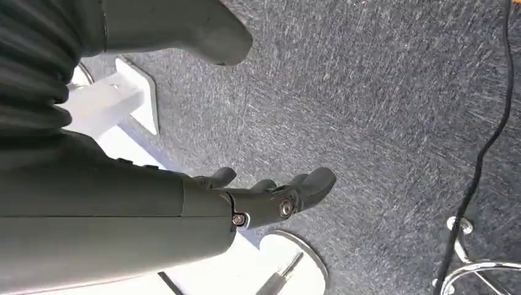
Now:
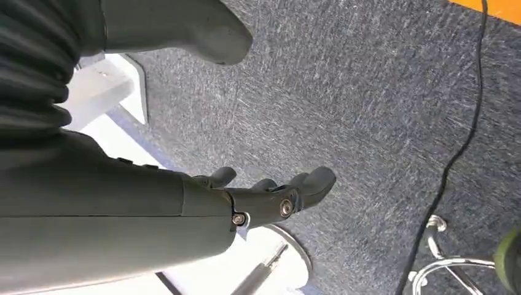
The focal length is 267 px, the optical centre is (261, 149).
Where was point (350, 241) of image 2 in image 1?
[368, 247]
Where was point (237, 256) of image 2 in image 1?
[249, 265]
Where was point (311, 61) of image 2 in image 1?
[320, 61]
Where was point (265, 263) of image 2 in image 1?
[280, 273]
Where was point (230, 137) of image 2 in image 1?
[240, 144]
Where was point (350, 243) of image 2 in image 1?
[368, 249]
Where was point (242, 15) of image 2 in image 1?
[249, 19]
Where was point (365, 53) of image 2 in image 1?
[376, 49]
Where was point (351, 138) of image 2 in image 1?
[365, 138]
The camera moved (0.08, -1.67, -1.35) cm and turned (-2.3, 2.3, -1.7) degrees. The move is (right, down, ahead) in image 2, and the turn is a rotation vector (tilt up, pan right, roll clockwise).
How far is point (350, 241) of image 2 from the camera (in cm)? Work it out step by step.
Same point in image 1: (368, 247)
Lens distortion: small
With the camera's turn undone = (368, 247) rotated by (2.3, -2.3, 1.7) degrees = (352, 237)
Disparity in y = 237 - 241 = -4 px, too small to triangulate
Estimated depth: about 79.3 cm
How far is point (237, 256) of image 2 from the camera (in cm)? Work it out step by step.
Same point in image 1: (249, 265)
Lens distortion: small
With the camera's turn undone = (249, 265) rotated by (2.3, -2.3, 1.7) degrees = (235, 252)
Disparity in y = 252 - 256 = -4 px, too small to triangulate
Estimated depth: about 121.4 cm
